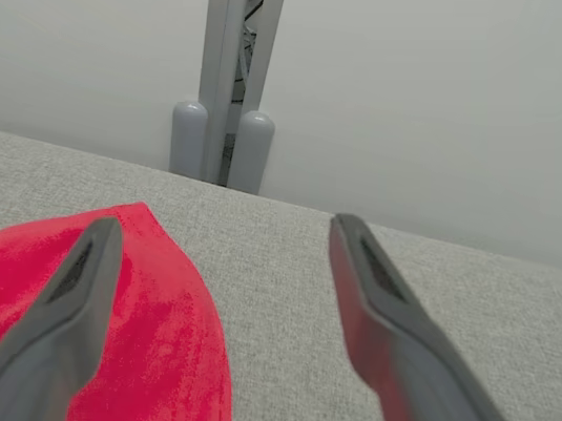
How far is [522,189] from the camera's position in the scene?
585mm

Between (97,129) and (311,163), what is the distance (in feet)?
0.832

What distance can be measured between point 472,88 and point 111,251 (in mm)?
486

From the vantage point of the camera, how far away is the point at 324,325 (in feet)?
0.771

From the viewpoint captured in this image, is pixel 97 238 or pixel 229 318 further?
pixel 229 318

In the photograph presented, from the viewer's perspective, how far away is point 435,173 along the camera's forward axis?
1.923 ft

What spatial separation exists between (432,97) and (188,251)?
0.361m

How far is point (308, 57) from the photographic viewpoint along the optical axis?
0.511 m

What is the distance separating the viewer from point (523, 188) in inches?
23.05

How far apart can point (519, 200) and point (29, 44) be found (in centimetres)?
56.3

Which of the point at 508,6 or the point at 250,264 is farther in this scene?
the point at 508,6

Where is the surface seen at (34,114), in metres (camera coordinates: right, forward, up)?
(-0.294, 0.583, 0.114)

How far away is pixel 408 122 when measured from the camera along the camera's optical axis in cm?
54.9

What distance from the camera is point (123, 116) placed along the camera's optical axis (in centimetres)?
57.5

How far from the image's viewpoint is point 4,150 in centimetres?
27.9

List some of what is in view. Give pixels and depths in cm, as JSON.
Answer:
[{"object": "metal post", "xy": [230, 27], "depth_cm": 49.7}]

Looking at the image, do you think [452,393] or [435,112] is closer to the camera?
[452,393]

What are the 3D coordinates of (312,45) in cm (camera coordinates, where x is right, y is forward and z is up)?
(3.0, 50.3, 16.1)
